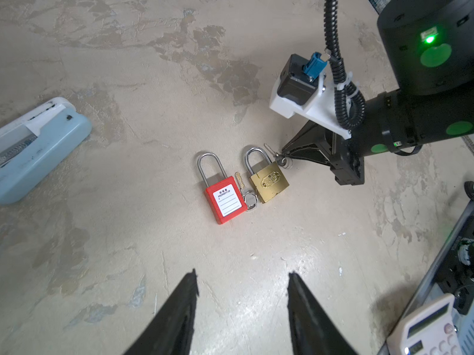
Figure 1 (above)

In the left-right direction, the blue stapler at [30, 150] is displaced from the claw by 19.8 centimeters to the left.
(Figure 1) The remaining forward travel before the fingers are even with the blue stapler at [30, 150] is 11.8 centimeters.
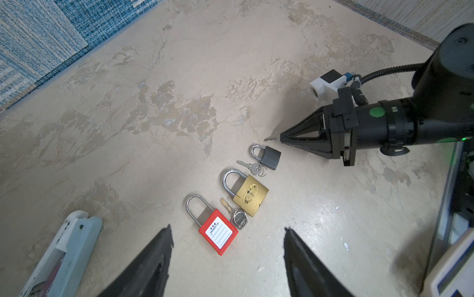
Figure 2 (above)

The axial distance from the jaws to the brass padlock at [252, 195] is 13.4 centimeters.
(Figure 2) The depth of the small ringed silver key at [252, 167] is 29.0 centimeters.
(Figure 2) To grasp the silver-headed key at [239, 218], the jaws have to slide right.
